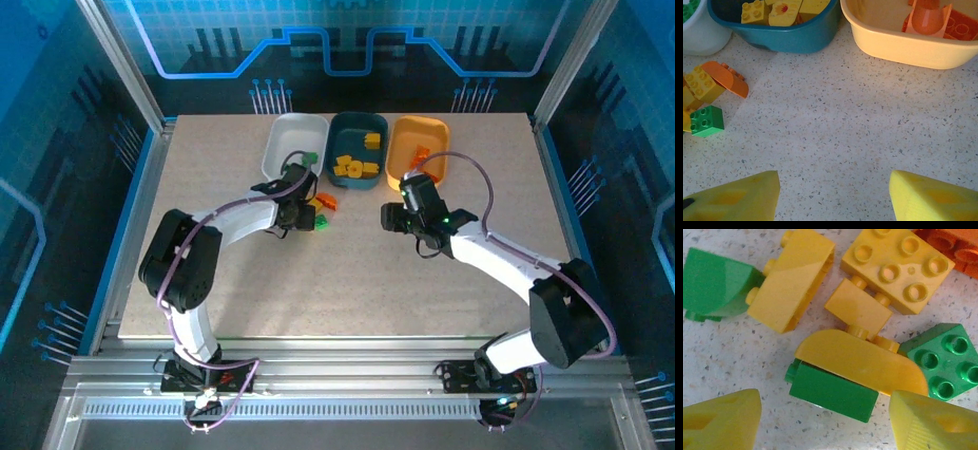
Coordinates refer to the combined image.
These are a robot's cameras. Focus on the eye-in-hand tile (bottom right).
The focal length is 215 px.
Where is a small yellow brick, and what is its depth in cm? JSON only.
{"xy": [857, 306], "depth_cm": 11.0}
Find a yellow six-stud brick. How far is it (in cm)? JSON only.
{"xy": [896, 258], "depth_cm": 10.5}
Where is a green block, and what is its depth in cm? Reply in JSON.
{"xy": [833, 393], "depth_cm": 9.6}
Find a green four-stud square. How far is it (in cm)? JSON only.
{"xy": [945, 361], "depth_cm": 10.5}
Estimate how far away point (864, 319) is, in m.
0.11
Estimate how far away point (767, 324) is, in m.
0.10
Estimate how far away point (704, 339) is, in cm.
13.0
